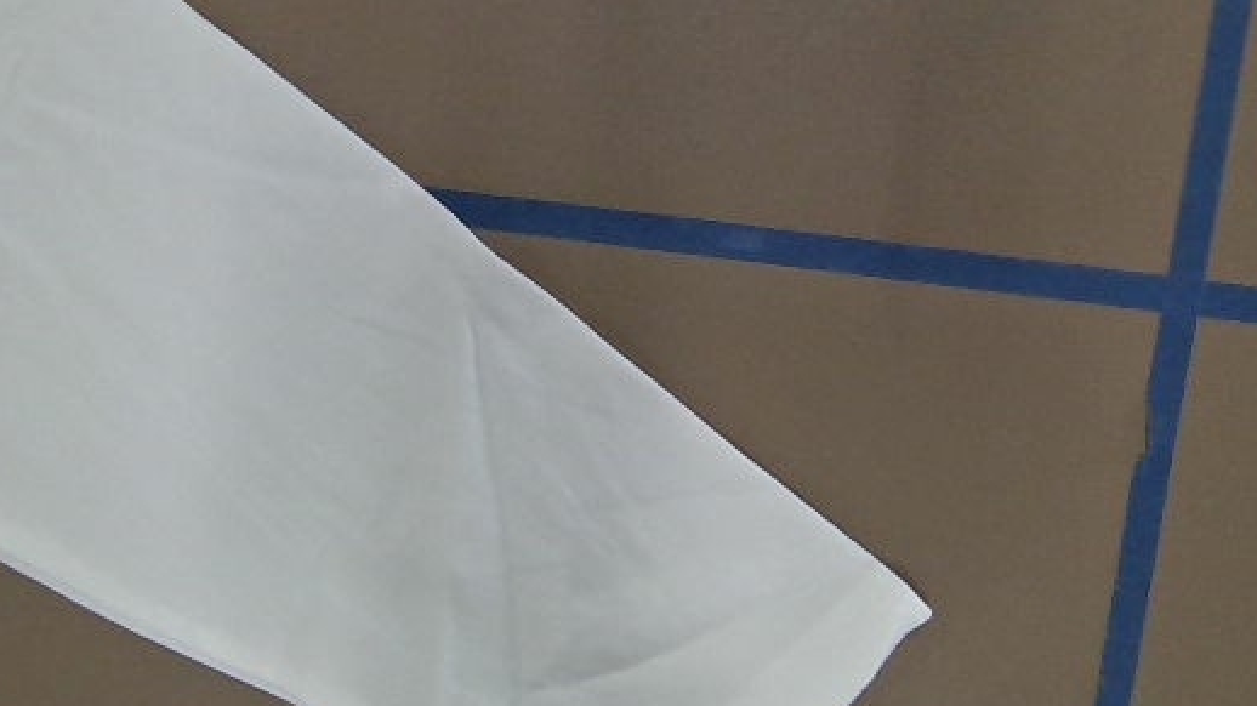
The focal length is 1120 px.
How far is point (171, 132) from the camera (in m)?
0.328
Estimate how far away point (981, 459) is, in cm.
31.6
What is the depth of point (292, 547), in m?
0.334
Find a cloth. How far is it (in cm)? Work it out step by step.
Position in the image: (158, 340)
Opposite edges: (95, 607), (422, 190)
Apparent size = sqrt((422 - 95)^2 + (607 - 190)^2) = 530 px
True size ≈ 16.0 cm
Depth = focal length * true size / apparent size = 1120 * 16.0 / 530 = 33.8 cm
